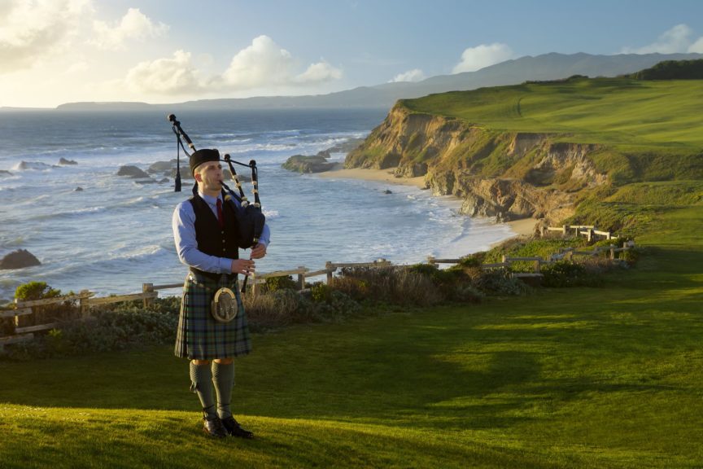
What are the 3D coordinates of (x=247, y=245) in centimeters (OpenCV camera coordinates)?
(-102, 11, 765)

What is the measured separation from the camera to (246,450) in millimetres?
7195

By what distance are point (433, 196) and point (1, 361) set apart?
53.2m

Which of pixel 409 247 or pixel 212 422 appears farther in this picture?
pixel 409 247

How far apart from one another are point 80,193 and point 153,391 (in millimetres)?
61837

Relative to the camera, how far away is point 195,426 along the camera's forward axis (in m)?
7.75

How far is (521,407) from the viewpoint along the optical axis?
38.7 ft

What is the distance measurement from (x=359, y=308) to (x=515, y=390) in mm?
6879

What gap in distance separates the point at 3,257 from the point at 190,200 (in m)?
33.6

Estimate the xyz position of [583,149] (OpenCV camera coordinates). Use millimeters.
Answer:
(15864, -5807, 53281)

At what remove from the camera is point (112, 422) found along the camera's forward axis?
25.1ft

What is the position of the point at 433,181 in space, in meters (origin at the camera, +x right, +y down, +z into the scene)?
(7.17, -4.60, 68.38)

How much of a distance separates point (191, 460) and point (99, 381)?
21.4 ft

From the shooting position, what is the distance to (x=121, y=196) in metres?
67.1

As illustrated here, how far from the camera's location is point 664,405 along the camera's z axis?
1141 centimetres

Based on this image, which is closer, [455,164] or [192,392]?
[192,392]

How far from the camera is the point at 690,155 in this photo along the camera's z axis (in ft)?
157

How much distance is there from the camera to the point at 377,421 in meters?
10.7

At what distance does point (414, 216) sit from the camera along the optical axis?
5419cm

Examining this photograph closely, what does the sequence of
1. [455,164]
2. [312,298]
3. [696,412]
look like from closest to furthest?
[696,412] → [312,298] → [455,164]

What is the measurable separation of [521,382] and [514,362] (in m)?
1.07

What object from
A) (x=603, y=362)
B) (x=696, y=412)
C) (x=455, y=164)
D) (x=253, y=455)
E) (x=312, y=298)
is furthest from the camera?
(x=455, y=164)

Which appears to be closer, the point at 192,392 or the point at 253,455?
the point at 253,455
